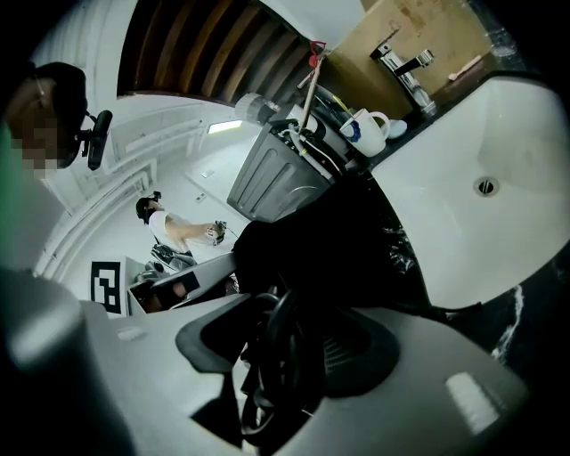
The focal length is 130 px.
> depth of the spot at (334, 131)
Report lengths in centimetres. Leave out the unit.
114.3
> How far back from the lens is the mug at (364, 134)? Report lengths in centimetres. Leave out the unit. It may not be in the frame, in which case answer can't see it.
22.2
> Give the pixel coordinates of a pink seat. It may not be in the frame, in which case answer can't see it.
can't see it
